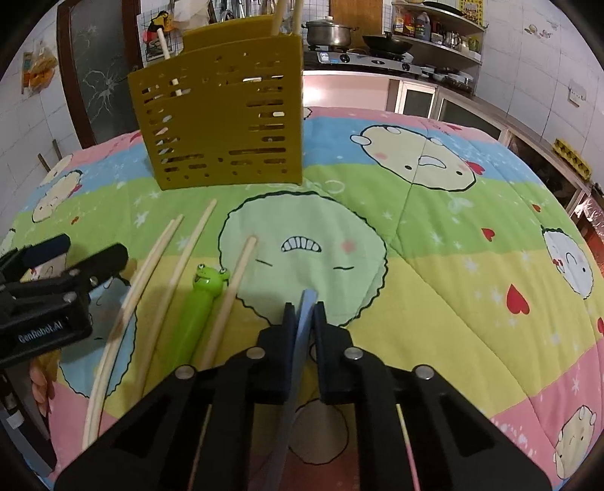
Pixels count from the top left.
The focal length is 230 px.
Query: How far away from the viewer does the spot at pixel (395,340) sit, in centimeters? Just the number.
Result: 11.1
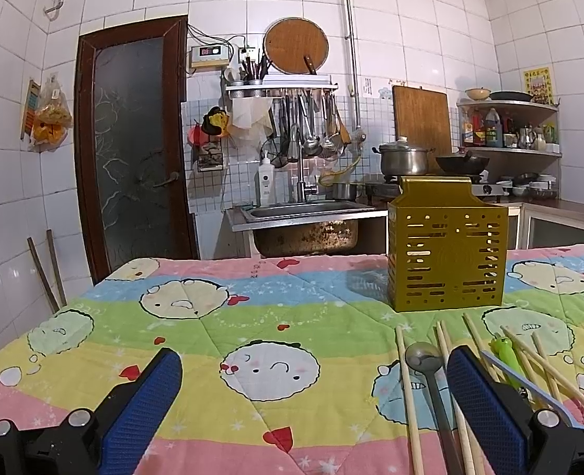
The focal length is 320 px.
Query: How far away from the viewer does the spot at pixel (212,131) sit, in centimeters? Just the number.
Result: 140.2
